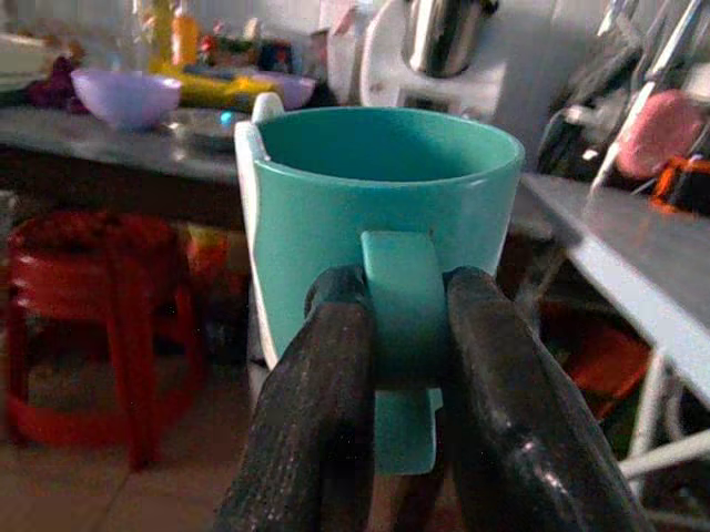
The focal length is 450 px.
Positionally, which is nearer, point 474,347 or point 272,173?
point 474,347

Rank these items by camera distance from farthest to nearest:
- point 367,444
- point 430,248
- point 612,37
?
point 612,37 > point 430,248 > point 367,444

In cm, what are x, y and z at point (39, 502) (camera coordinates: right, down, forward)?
(-61.0, 47.1, 86.7)

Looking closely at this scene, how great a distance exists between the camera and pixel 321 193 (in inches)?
3.73

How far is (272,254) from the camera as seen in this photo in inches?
4.57

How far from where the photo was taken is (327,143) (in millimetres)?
168

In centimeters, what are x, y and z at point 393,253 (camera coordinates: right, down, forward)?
(0.8, -0.1, 9.0)

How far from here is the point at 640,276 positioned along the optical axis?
46.4cm

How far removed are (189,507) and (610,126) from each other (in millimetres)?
1147

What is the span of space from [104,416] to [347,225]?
0.992 m

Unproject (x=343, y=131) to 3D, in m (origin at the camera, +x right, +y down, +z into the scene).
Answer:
(-0.004, -0.047, 0.167)

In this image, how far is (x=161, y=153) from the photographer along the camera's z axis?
22.47 inches

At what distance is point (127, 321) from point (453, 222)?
0.887 metres

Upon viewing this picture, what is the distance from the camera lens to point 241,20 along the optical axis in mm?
1106

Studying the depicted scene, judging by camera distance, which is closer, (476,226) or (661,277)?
(476,226)

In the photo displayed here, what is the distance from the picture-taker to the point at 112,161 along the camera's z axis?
54.8 centimetres

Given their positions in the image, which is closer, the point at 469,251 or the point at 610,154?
the point at 469,251

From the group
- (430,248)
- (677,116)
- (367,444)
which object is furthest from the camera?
(677,116)

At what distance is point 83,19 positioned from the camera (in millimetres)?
1072

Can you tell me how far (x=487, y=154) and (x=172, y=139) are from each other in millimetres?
579

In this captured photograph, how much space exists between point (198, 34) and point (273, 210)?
1.025 metres

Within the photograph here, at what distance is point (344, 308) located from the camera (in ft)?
0.250

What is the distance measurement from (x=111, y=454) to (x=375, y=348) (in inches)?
44.24
